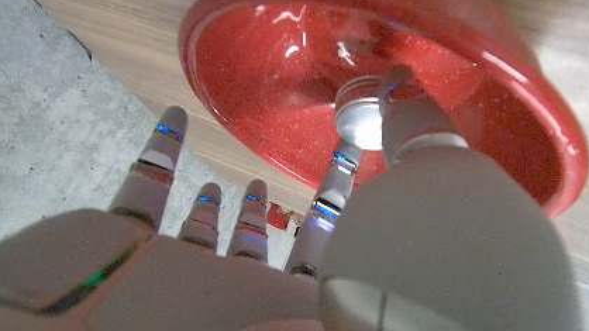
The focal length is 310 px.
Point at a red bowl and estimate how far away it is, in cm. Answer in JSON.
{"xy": [362, 9], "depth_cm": 6.9}
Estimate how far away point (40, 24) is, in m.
0.28
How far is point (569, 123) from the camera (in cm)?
7.4
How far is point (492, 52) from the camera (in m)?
0.07
